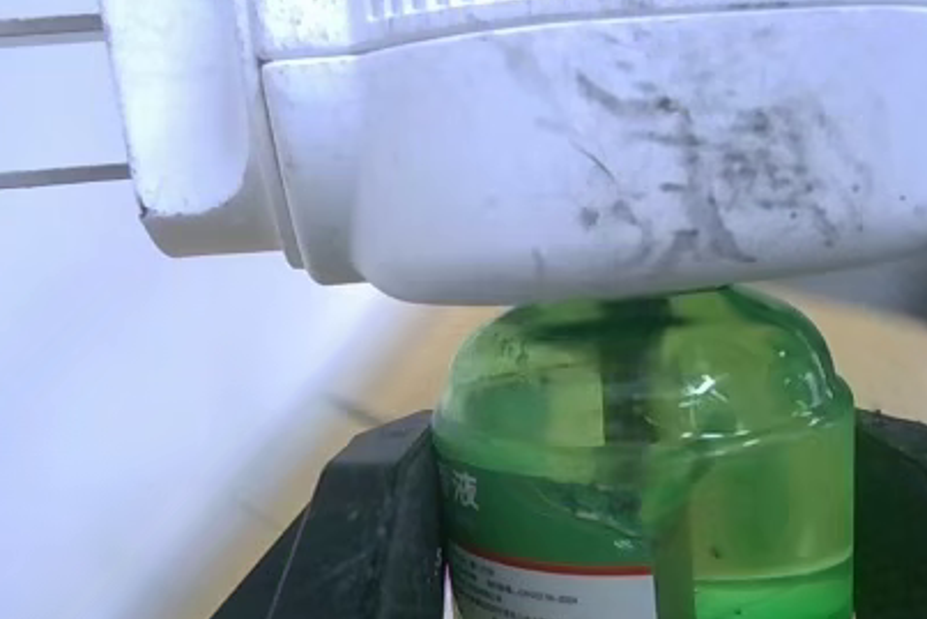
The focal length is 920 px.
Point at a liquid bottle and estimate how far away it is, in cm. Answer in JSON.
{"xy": [642, 514], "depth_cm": 7.4}
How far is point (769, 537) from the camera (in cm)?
7.6
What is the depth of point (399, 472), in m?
0.08
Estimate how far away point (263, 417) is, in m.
0.34
